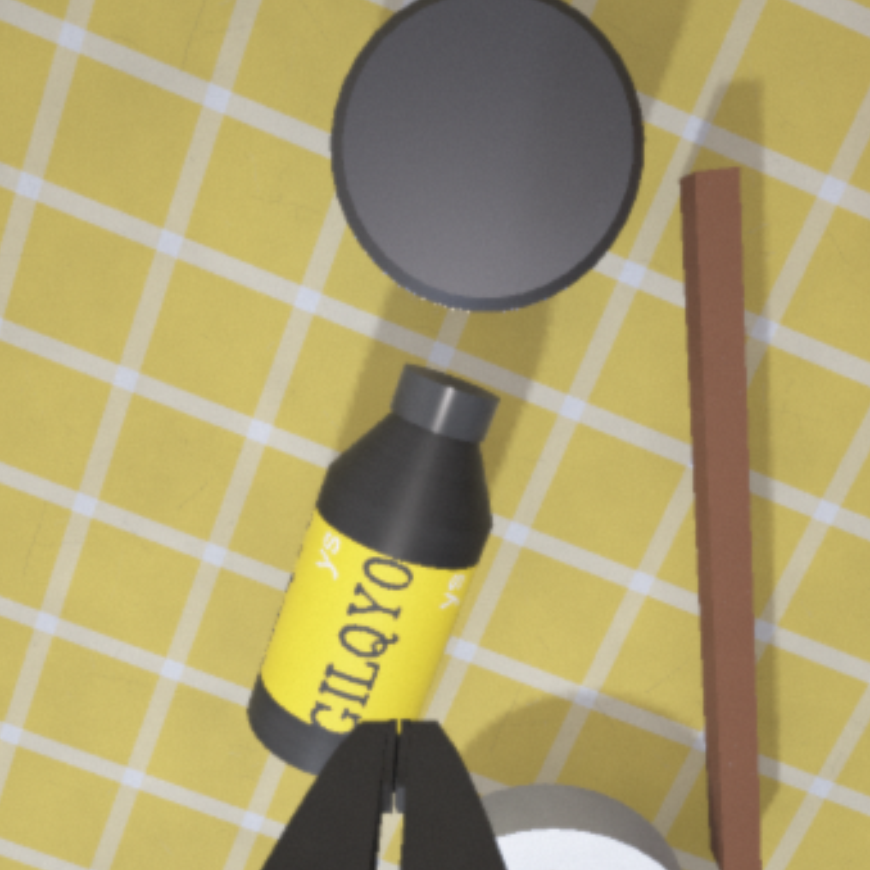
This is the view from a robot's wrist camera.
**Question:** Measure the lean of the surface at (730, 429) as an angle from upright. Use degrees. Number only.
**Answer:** 90

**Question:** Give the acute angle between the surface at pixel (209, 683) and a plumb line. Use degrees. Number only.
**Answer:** 90

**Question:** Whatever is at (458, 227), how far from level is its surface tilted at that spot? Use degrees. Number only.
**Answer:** 0

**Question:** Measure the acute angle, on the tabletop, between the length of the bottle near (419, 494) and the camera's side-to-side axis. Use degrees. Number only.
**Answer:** 70

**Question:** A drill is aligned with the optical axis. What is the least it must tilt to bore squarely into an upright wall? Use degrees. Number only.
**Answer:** 79

